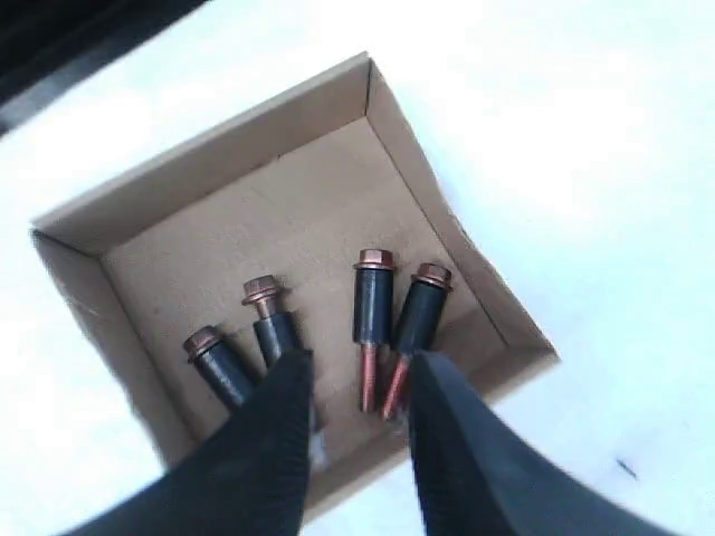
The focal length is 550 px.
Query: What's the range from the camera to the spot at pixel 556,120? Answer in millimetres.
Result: 272 mm
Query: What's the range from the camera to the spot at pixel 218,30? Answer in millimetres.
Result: 281 mm
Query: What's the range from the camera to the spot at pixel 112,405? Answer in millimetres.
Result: 229 mm
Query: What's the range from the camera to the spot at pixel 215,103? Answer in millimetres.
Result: 266 mm
